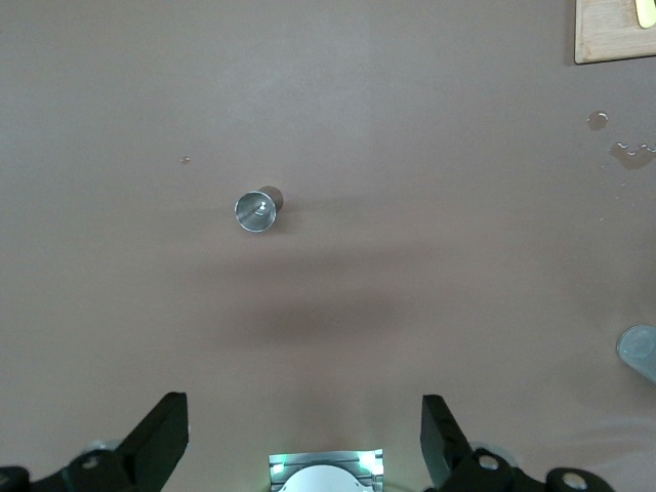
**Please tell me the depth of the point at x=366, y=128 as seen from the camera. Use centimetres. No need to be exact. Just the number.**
56

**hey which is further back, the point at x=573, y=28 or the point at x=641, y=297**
point at x=641, y=297

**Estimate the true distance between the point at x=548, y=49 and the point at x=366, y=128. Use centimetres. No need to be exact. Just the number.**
27

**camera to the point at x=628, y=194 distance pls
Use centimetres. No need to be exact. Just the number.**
59

